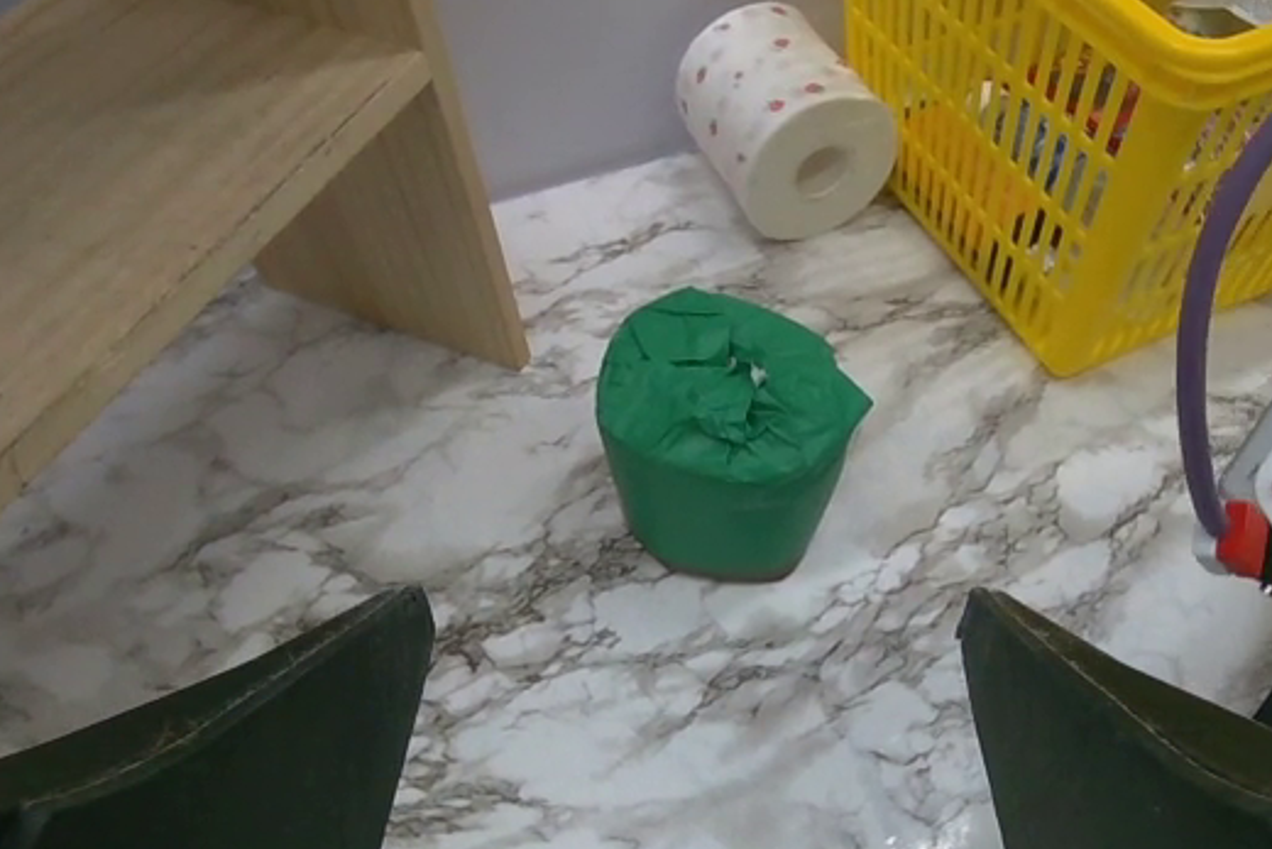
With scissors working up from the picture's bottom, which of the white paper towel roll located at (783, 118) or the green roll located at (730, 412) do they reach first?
the green roll
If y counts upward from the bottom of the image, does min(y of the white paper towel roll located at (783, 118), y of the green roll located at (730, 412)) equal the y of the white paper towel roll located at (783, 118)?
no
